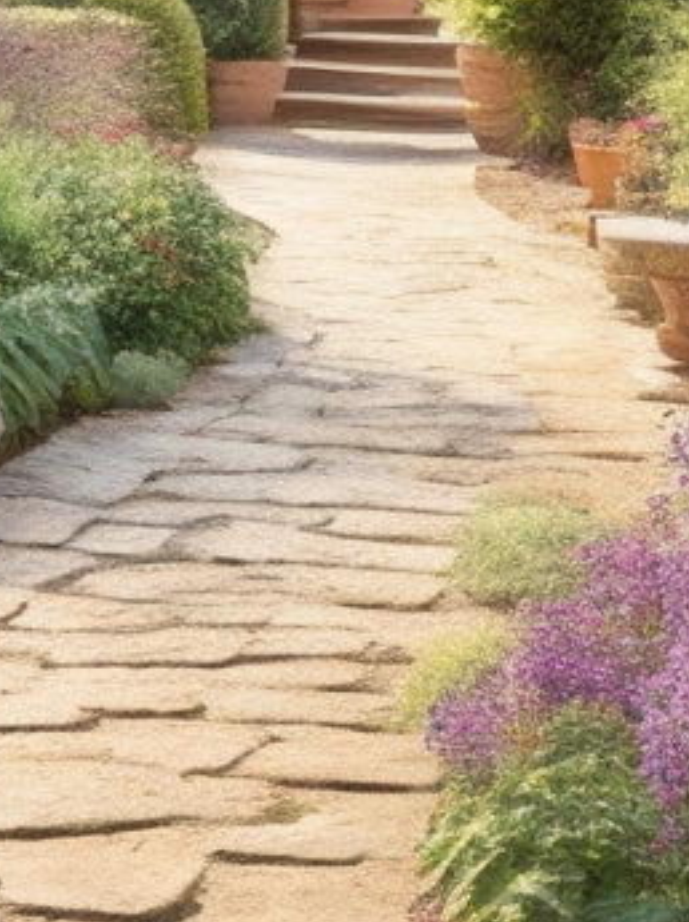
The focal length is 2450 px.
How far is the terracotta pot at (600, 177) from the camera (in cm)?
1088.3
